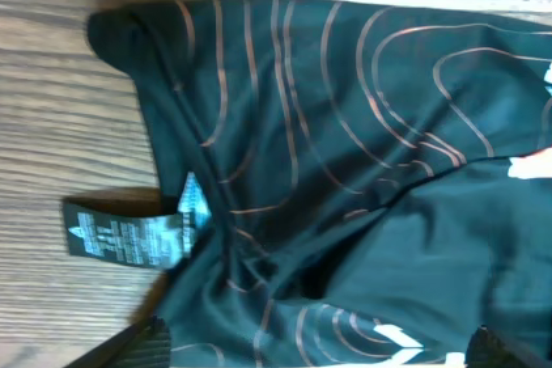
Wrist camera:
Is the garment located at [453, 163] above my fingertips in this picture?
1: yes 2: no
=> 1: yes
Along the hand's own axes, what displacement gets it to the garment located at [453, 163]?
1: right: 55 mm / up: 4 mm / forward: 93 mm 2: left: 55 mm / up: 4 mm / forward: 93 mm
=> 1: right: 55 mm / up: 4 mm / forward: 93 mm
